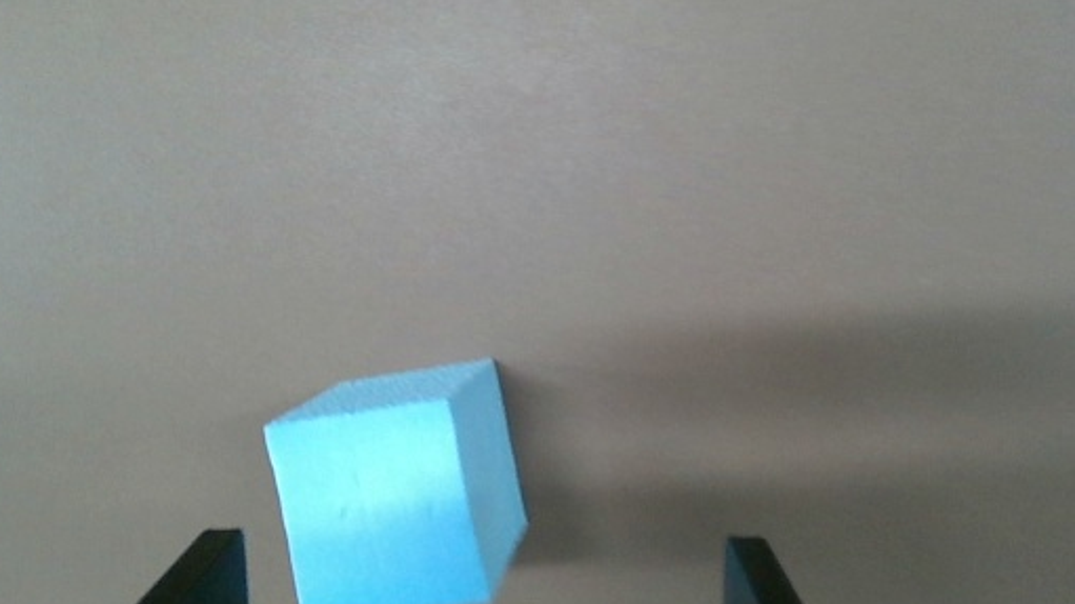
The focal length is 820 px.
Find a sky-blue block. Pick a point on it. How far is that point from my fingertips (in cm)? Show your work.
Where the fingertips would meet: at (492, 552), depth ≈ 16.4 cm
Sky-blue block: at (402, 510), depth ≈ 23.1 cm
Forward = object depth - fingertip depth = 23.1 - 16.4 = 6.7 cm
Right of the fingertips ≈ -3.0 cm
Down from the fingertips ≈ 1.2 cm
Distance = sqrt(forward^2 + right^2 + down^2) = sqrt(6.7^2 + (-3.0)^2 + 1.2^2) = 7.4 cm
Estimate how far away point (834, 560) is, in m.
0.275
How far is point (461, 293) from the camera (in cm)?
28.9
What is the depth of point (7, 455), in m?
0.322
